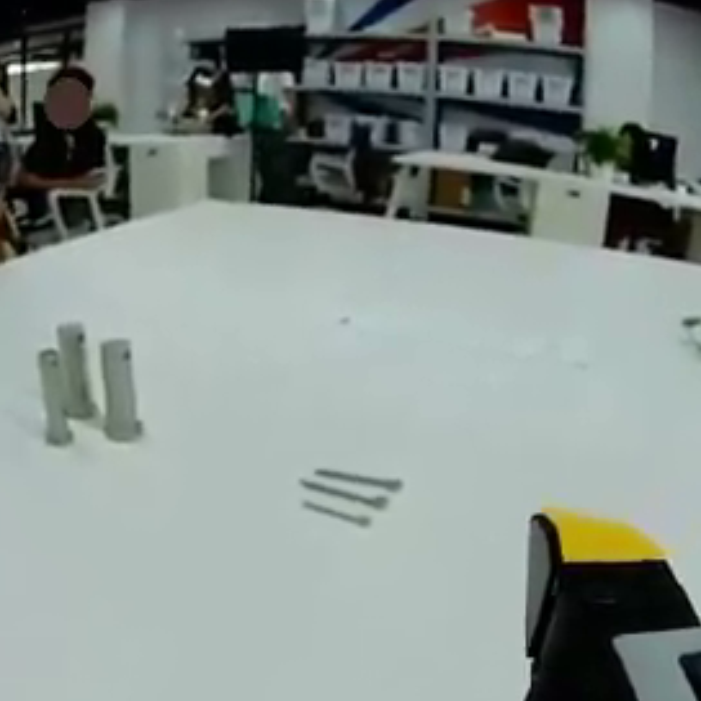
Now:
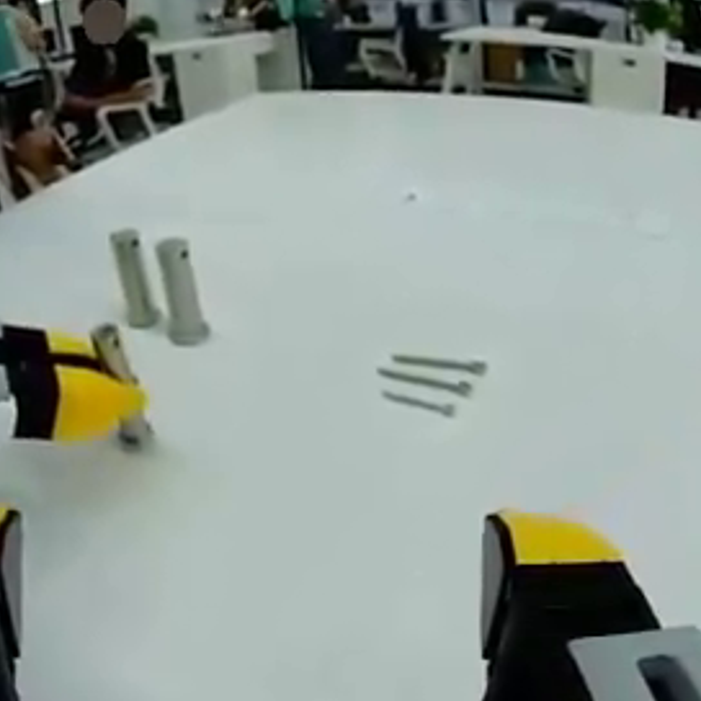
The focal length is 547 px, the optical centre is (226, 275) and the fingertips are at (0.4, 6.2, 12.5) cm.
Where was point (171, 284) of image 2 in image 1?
[110, 382]
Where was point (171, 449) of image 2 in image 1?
[99, 544]
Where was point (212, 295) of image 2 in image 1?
[148, 397]
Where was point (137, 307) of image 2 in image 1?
[76, 400]
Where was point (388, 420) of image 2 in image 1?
[306, 529]
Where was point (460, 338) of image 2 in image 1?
[379, 455]
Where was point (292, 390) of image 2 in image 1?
[217, 494]
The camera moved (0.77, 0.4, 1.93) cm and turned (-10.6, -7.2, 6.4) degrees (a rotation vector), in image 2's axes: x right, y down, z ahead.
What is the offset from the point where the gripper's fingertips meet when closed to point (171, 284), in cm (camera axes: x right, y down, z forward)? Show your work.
Same point in image 1: (110, 382)
Lens distortion: too large to triangulate
Estimated depth ≈ 32.1 cm
Right of the camera = (x − centre x) × depth / focal length = (171 − 226) × 32.1 / 547 = -3.2 cm
Down from the camera = (y − centre y) × depth / focal length = (284 − 275) × 32.1 / 547 = 0.5 cm
Offset = (right, down, depth) − fingertips = (-3.2, 0.5, 32.1) − (0.4, 6.2, 12.5) = (-3.6, -5.7, 19.6) cm
Would closing now pinch that exact spot? no
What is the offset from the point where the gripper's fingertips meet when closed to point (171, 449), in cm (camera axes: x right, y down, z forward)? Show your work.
Same point in image 1: (99, 544)
Lens distortion: too large to triangulate
Estimated depth ≈ 25.7 cm
Right of the camera ≈ -2.7 cm
Down from the camera ≈ 8.5 cm
Offset = (right, down, depth) − fingertips = (-2.7, 8.5, 25.7) − (0.4, 6.2, 12.5) = (-3.1, 2.3, 13.2) cm
Would closing now pinch that exact spot? no
